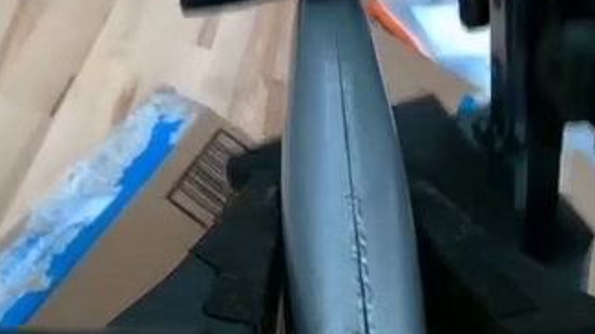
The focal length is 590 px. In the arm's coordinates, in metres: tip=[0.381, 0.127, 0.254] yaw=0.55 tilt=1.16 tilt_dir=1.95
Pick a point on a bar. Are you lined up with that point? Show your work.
Bar: at (345, 229)
Spot straight below the gripper: (334, 200)
Error right in the picture ≈ -0.009 m
Error up in the picture ≈ -0.020 m
Picture right, in the arm's axes = (cos(yaw), sin(yaw)) = (cos(0.55), sin(0.55)) = (0.853, 0.523)
Picture up, in the arm's axes = (-sin(yaw), cos(yaw)) = (-0.523, 0.853)
Move = error right × picture right + error up × picture up = -0.009 × (0.853, 0.523) + (-0.020) × (-0.523, 0.853) = (0.003, -0.022) m
Goal = tip + move = (0.381, 0.127) + (0.003, -0.022) = (0.384, 0.105) m
Distance to move = √(0.003² + (-0.022)²) = 0.022 m
Lined up (within 0.02 m)? 0.022 ≥ 0.02, so no
